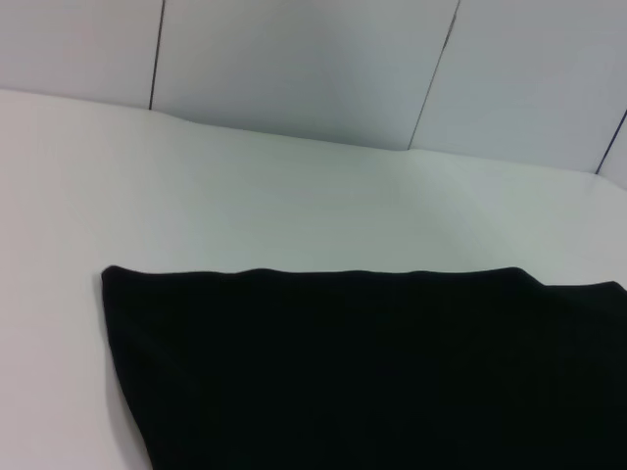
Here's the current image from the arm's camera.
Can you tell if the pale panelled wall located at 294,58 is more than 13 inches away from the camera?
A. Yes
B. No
A

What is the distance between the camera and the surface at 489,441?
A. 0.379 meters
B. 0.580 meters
A

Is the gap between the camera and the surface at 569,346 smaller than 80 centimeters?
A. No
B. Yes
B

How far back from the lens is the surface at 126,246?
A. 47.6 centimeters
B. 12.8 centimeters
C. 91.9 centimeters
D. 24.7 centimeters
A

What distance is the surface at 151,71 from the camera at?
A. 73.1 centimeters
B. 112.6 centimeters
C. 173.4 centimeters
A

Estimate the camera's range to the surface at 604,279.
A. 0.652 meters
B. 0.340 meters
A

